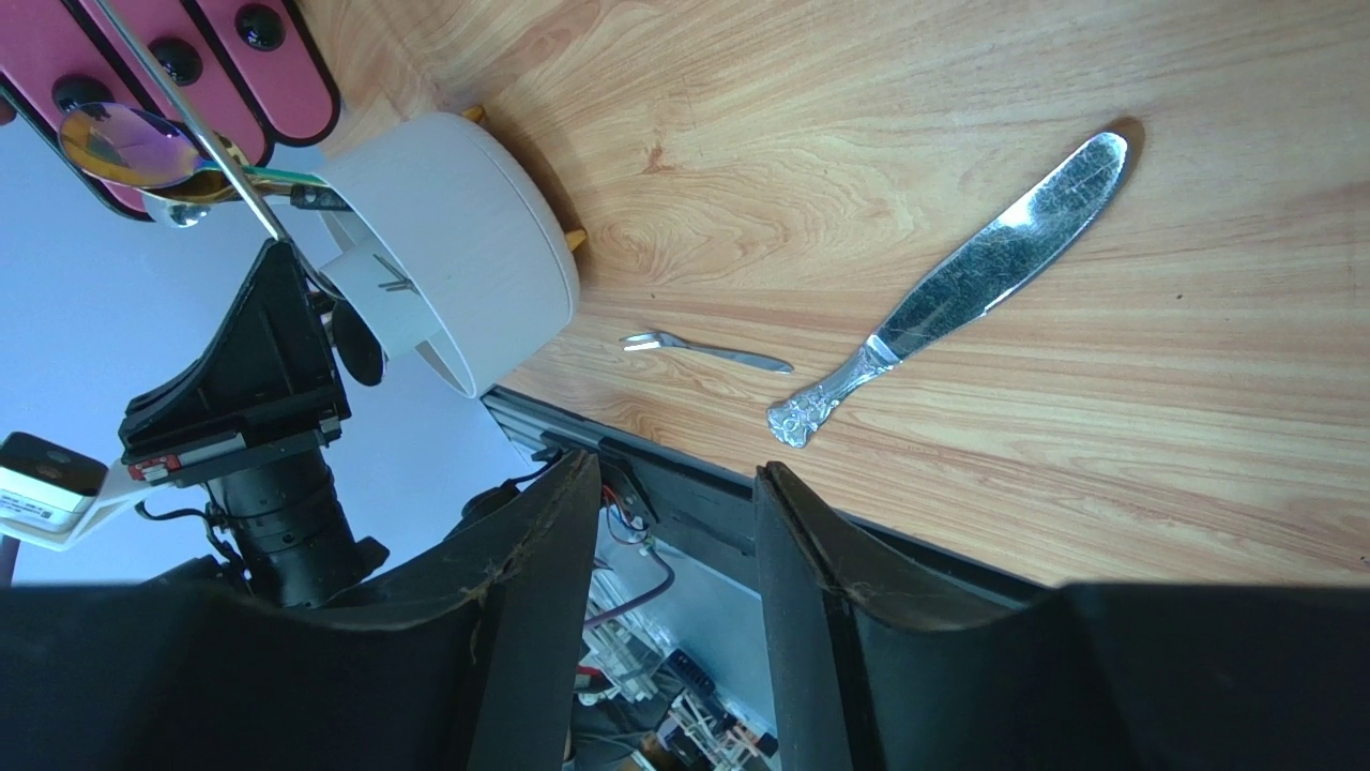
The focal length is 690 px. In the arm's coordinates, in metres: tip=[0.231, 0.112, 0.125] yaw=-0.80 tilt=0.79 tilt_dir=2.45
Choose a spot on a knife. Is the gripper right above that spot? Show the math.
Knife: pixel (965, 282)
Spot straight below the gripper: (964, 205)
Gap right in the picture: about 0.011 m
Gap up in the picture: about -0.020 m
Picture right, in the arm's axes = (cos(yaw), sin(yaw)) = (cos(-0.80), sin(-0.80)) = (0.697, -0.717)
Picture up, in the arm's axes = (-sin(yaw), cos(yaw)) = (0.717, 0.697)
Move = gap right * picture right + gap up * picture up = 0.011 * (0.697, -0.717) + (-0.020) * (0.717, 0.697) = (-0.007, -0.022) m
New position = tip + move = (0.231, 0.112) + (-0.007, -0.022) = (0.224, 0.090) m
Length of the move = sqrt((-0.007)^2 + (-0.022)^2) = 0.023 m
Lined up (within 0.02 m)? 0.023 >= 0.02, so no
